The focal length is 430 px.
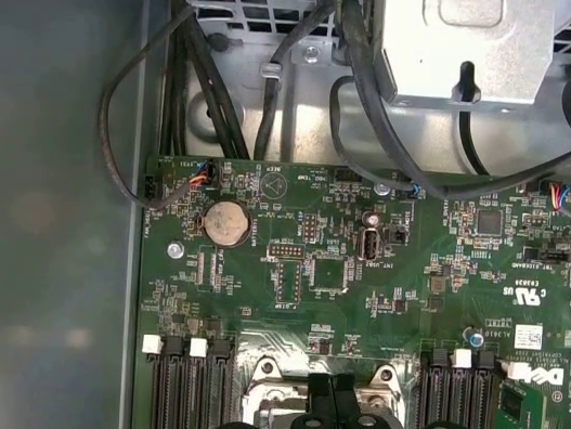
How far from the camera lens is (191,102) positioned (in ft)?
0.725

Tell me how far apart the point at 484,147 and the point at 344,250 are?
8.9cm

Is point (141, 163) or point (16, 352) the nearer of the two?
point (16, 352)

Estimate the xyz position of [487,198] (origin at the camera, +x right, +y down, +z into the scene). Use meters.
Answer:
(0.095, -0.007, 0.198)

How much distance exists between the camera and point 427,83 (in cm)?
11.9

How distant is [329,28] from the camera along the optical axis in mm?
200

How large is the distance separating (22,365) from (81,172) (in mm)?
65

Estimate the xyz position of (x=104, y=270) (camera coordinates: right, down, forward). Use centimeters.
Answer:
(-7.3, 2.3, 17.6)

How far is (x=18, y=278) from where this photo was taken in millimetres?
122

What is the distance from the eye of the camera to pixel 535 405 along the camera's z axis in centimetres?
16.4

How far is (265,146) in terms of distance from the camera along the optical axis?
21.8 cm

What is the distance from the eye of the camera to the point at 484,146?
8.31 inches

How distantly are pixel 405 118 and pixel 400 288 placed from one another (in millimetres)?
85

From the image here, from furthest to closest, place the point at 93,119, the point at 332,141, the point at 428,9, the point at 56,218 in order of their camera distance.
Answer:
1. the point at 332,141
2. the point at 93,119
3. the point at 56,218
4. the point at 428,9

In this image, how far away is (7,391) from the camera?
0.120 m

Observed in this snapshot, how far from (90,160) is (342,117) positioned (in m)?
0.118

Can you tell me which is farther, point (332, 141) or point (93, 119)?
point (332, 141)

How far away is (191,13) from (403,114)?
0.111 metres

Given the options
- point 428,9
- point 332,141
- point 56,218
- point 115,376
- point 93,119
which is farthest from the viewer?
point 332,141

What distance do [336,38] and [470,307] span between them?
0.471 feet

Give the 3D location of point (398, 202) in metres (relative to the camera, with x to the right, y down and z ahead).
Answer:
(0.053, -0.006, 0.199)

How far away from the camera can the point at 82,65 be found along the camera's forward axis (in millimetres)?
150
